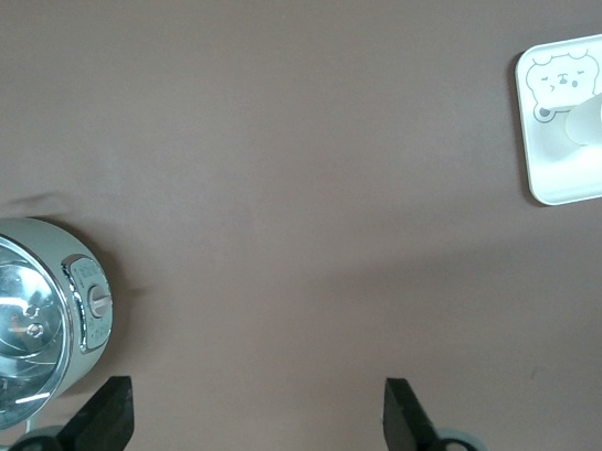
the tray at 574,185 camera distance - 62.4cm
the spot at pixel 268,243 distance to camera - 60.8cm
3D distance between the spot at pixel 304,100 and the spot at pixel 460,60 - 22.4cm
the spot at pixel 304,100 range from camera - 60.0cm
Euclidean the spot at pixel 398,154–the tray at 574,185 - 25.8cm
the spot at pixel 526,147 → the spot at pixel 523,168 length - 2.9cm
